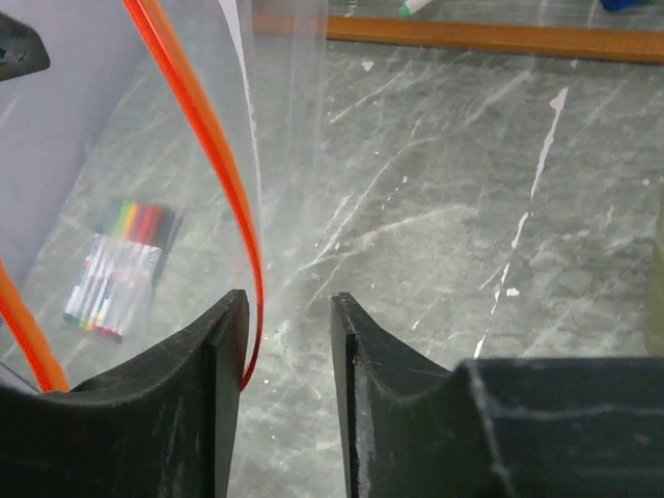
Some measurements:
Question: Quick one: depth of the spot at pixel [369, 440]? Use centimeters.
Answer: Approximately 7.2 centimeters

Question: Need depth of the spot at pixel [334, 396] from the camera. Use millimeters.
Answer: Approximately 357 millimeters

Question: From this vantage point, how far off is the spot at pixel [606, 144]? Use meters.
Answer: Approximately 0.349 meters

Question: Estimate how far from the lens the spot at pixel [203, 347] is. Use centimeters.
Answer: Approximately 9.5 centimeters

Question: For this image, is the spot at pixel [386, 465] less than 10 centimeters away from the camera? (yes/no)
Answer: Yes

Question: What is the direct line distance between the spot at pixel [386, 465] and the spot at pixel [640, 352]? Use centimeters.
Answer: Approximately 30.9 centimeters

